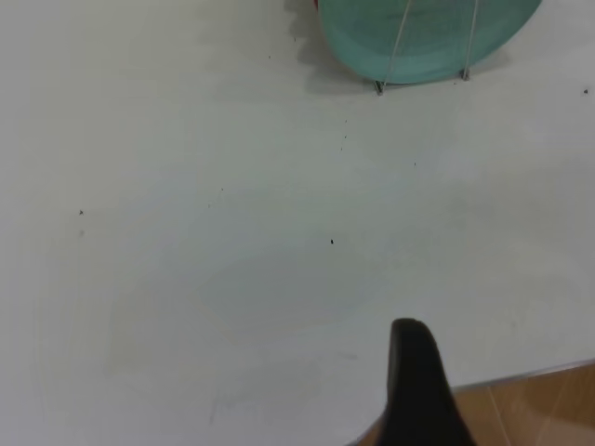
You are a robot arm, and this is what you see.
Question: Depth of pixel 325,282 from the viewer?
Answer: Somewhere near 453 millimeters.

Question: Distance from pixel 146,112 to pixel 230,190?
Answer: That's roughly 120 millimeters.

Question: Is the distance from the camera to pixel 322,203 greater than the distance to pixel 379,370? Answer yes or no.
Answer: Yes

Question: How far is pixel 379,370 away from pixel 325,282?
Answer: The distance is about 80 millimeters.

Question: Please report the distance between the lens and pixel 146,112.
Answer: It's about 537 millimeters away.

Question: Estimate the distance that separates pixel 322,203 and pixel 573,66.
Answer: About 285 millimeters.

